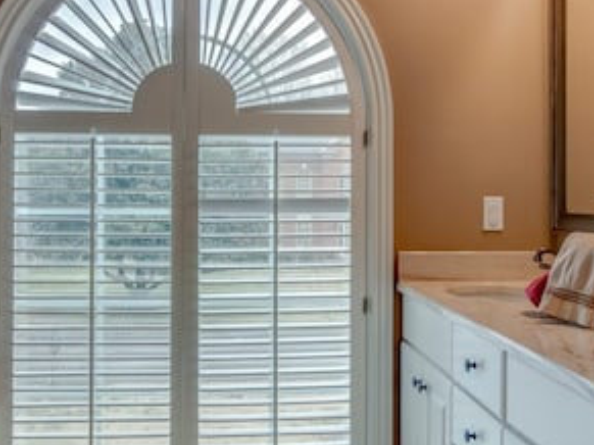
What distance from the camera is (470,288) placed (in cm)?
248

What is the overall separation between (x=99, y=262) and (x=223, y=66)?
0.78 m

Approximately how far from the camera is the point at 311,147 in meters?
2.60

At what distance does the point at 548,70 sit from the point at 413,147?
0.56 m

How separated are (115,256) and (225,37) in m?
0.82

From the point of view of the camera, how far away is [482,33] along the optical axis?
2667mm

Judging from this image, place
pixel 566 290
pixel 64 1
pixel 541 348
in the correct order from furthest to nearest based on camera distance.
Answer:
pixel 64 1 > pixel 566 290 > pixel 541 348

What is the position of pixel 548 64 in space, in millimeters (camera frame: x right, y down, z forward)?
(895, -564, 2662)

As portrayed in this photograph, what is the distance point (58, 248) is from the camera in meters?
2.56

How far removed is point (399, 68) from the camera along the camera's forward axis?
2650 millimetres

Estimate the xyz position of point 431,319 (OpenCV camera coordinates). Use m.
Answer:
(0.40, 0.29, 2.27)

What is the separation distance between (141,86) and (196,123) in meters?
0.22

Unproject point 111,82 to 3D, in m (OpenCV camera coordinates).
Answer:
(-0.62, -0.47, 2.56)

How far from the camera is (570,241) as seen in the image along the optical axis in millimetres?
1965

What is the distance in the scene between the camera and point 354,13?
8.52ft

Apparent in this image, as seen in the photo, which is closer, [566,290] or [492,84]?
[566,290]

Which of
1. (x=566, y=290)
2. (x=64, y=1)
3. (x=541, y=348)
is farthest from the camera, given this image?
(x=64, y=1)

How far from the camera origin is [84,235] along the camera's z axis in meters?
2.55

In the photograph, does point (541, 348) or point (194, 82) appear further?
point (194, 82)

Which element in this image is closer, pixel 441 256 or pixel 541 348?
pixel 541 348

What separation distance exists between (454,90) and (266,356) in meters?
1.14

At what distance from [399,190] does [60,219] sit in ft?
3.78

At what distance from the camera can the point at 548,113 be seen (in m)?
2.67
